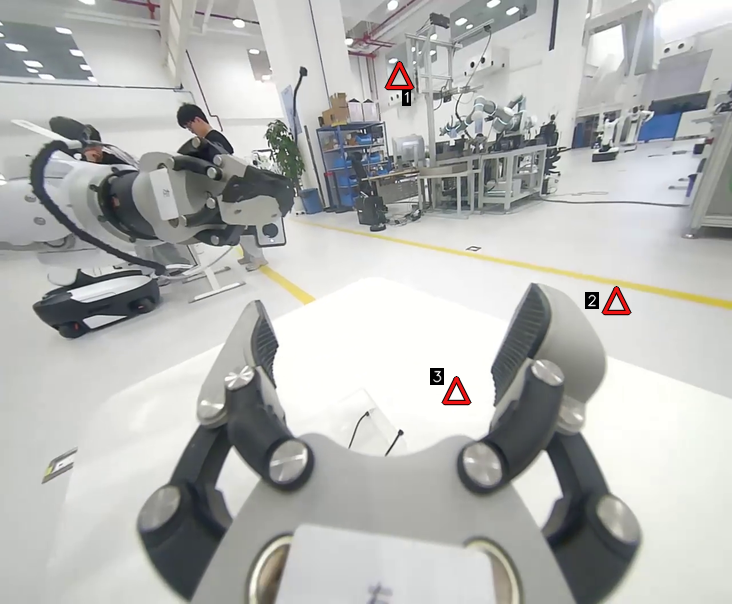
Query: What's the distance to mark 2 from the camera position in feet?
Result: Around 5.2 ft
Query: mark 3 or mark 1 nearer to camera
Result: Mark 3
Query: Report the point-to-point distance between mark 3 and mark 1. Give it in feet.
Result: Around 23.5 ft
